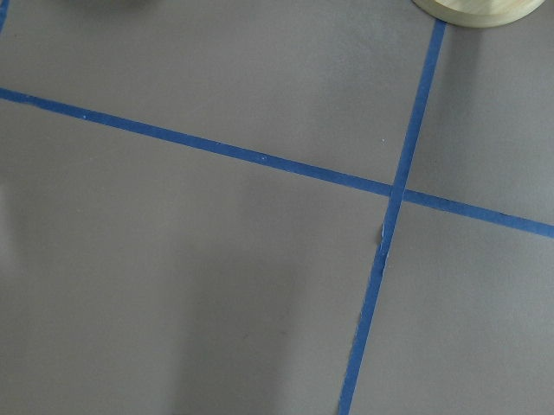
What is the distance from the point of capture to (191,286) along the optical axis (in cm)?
34.5

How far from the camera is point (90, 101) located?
14.43 inches

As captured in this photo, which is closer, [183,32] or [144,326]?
[144,326]

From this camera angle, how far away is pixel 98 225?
355 mm

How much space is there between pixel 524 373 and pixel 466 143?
19.4 centimetres

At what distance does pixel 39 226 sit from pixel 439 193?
35.2 cm

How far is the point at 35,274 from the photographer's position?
0.355m

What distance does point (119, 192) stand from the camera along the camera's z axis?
0.356 meters

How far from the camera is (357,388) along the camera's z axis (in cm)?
32.8

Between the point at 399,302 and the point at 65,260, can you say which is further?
the point at 65,260

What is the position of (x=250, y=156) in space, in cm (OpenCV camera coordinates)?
(-2.4, -4.3, 35.2)

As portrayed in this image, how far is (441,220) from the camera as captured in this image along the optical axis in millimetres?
336

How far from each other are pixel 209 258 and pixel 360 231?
5.19 inches

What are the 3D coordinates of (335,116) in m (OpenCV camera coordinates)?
(0.050, -0.079, 0.351)

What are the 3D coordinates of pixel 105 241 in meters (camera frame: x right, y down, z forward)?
(-0.153, 0.031, 0.353)

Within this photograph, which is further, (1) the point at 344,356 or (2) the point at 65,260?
(2) the point at 65,260

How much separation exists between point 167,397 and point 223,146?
0.220m

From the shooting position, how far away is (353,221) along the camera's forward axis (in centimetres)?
34.1

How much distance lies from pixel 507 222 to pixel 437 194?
0.061 meters

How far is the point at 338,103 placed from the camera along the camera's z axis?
13.84 inches

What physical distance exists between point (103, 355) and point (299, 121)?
0.265 meters
